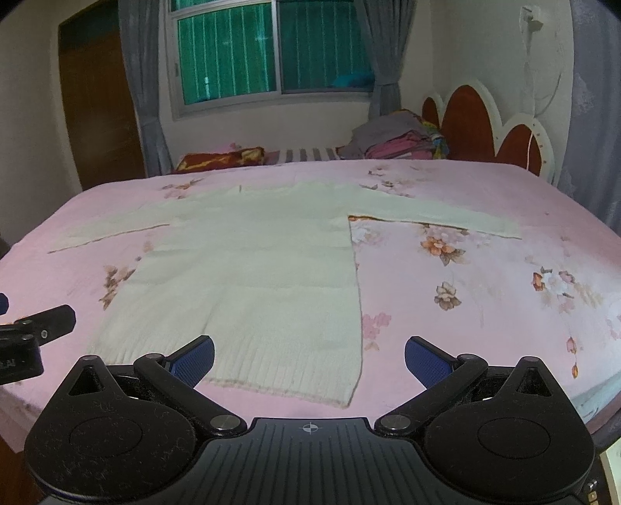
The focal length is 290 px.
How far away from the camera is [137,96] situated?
1.568 meters

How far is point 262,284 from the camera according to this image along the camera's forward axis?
1.233 ft

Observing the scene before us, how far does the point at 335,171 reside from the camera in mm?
760

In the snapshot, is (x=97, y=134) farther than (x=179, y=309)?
Yes

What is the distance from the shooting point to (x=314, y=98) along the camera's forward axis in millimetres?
1873

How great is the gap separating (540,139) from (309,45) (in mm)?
1714

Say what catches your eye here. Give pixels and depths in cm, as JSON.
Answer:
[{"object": "pale cream knit sweater", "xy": [255, 256], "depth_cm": 43.0}, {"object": "pink floral bedspread", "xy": [484, 280], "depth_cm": 36.1}]

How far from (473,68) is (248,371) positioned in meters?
1.828

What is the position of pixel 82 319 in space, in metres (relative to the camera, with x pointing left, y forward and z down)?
(0.337, 0.320, 0.073)

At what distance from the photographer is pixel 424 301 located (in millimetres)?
339

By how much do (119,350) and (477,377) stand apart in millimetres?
351

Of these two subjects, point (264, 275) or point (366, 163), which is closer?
point (264, 275)

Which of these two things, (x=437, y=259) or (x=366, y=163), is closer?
(x=437, y=259)

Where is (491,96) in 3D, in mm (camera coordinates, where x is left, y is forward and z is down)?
(-900, 1039, -861)

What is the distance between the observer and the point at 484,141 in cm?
118.4

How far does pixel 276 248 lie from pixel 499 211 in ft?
1.634

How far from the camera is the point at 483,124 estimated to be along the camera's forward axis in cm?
115.4

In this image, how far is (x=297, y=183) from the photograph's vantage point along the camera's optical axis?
2.253 ft
